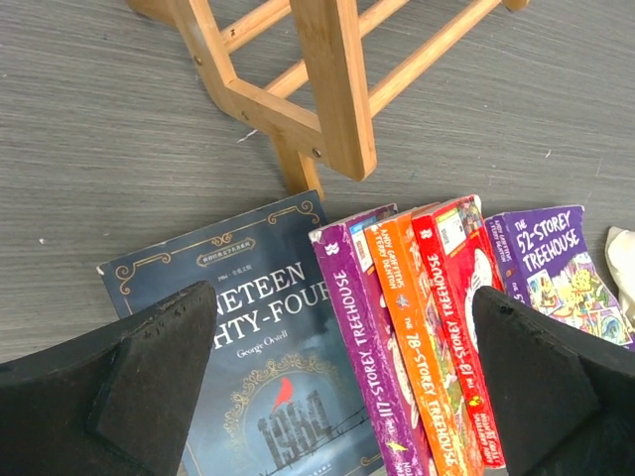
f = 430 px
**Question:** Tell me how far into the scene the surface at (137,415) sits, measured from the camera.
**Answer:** Approx. 96 mm.

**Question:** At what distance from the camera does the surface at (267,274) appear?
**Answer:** Approx. 295 mm.

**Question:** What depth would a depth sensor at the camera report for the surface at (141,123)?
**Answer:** Approx. 315 mm.

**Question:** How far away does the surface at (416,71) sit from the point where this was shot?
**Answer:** Approx. 296 mm.

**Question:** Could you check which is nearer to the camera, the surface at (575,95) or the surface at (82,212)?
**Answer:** The surface at (82,212).

